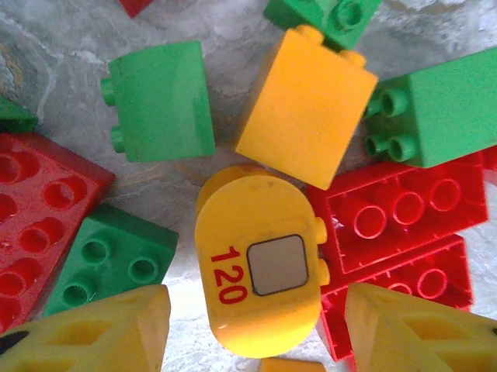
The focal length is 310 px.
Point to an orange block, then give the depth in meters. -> (306, 97), 0.09 m
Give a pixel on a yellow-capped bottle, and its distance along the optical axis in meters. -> I can't find the yellow-capped bottle in this picture.
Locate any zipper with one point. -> This photo doesn't show any zipper.
